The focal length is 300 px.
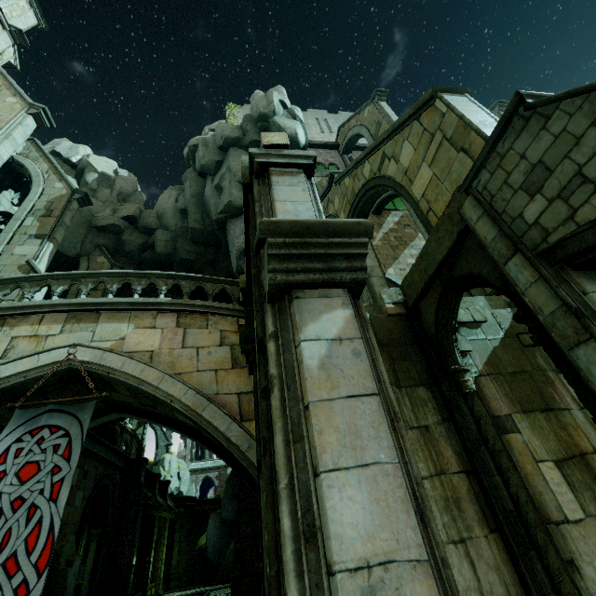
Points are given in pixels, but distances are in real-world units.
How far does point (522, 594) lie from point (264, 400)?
5.68 metres

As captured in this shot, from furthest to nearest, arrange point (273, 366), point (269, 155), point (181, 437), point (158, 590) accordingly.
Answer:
point (181, 437)
point (158, 590)
point (269, 155)
point (273, 366)

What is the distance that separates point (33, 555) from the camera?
15.9 feet

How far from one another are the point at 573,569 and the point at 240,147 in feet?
75.8

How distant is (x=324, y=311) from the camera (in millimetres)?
2328

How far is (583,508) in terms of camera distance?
17.9ft

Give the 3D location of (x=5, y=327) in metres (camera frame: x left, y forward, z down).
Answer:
(7.19, 7.32, 0.72)

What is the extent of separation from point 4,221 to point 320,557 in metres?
26.7

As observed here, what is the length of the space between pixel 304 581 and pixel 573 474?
7.16m

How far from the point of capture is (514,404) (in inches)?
260

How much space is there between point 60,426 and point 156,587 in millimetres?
28338

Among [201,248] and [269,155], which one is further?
[201,248]

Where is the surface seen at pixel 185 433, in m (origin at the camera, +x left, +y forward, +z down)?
(3.47, 9.21, 4.19)

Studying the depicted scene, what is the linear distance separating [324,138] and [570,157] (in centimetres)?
2815

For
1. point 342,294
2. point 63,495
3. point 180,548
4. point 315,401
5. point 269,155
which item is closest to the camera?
point 315,401

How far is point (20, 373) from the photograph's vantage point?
661cm

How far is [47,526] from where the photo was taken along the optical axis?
5.06 m

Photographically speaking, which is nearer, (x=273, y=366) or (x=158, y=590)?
(x=273, y=366)

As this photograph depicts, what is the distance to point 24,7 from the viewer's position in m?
22.2

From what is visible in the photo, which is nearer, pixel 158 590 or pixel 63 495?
pixel 63 495

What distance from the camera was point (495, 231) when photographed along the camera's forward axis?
490 cm

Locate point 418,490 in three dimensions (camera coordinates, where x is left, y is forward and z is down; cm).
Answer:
(-72, 179, 115)

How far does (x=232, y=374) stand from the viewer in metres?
7.22
